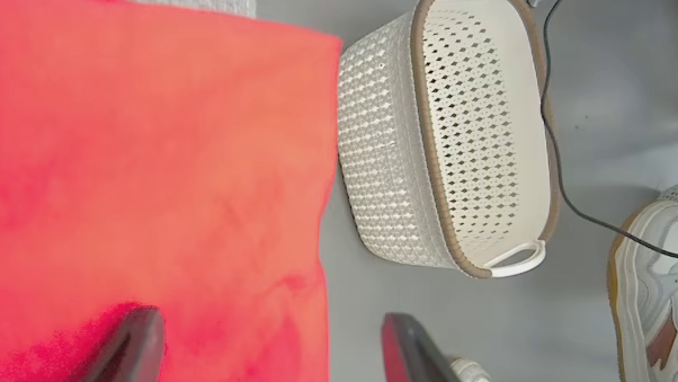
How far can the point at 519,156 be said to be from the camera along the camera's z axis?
0.773 metres

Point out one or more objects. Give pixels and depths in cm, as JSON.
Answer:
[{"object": "pale perforated basket", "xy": [453, 130], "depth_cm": 77.6}]

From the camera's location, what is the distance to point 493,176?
777mm

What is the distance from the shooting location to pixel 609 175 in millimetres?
1383

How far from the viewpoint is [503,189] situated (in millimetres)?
775

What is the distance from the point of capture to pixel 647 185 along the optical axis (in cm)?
151.2

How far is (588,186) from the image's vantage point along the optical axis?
129.4cm
